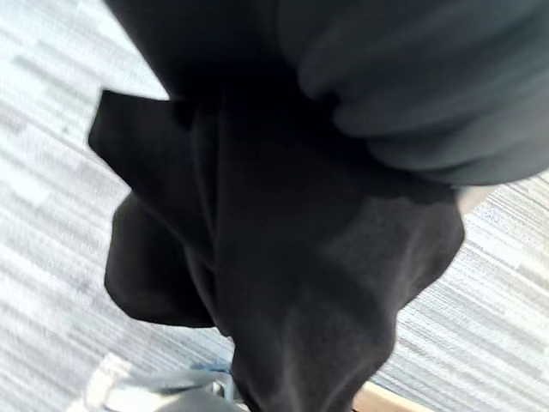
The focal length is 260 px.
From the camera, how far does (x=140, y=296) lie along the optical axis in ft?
0.352

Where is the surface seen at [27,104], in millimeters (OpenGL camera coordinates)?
(-601, 259, -607)

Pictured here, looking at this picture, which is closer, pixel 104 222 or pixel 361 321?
pixel 361 321

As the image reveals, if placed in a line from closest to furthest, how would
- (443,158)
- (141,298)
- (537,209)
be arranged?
1. (443,158)
2. (141,298)
3. (537,209)

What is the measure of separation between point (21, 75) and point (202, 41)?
879 millimetres

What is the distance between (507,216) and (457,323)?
1.229ft

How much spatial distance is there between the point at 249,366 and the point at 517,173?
3.75 inches

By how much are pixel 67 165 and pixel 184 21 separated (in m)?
0.696

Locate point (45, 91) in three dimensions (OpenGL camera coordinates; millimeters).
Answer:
(-576, 299, -628)

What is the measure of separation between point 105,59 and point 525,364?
1361mm

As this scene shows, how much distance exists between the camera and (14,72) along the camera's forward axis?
62.0 centimetres

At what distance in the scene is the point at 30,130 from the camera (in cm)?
59.0

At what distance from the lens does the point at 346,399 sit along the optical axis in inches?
3.72

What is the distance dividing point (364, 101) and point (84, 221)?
0.659 m

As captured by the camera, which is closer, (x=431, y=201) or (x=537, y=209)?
(x=431, y=201)

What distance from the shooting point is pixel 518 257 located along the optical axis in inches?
29.39

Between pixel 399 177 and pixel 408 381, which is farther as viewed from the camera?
pixel 408 381

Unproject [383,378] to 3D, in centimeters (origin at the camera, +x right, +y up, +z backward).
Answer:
(22.8, -36.9, -58.6)

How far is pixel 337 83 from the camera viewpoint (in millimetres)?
63

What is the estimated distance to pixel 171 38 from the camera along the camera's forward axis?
2.64 inches

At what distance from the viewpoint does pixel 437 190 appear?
7.9cm

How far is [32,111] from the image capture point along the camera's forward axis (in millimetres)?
605

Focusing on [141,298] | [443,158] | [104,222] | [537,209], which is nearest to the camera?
[443,158]
